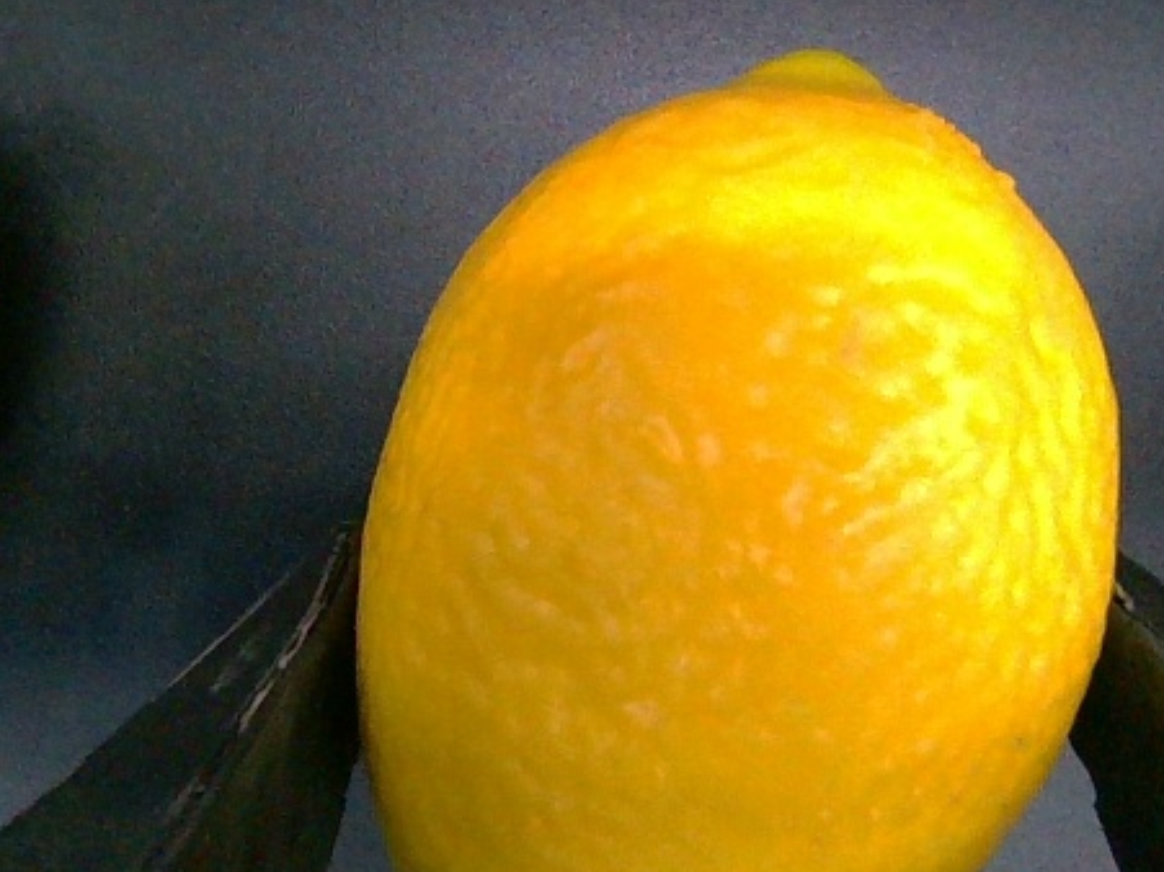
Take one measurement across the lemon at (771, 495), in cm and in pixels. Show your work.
Physical size: about 5.6 cm
Edge pixels: (370, 495), (1118, 495)
Size in the image = 1118 - 370 = 748 px
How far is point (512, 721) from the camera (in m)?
0.067
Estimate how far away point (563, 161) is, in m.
0.081
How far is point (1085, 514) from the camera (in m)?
0.073
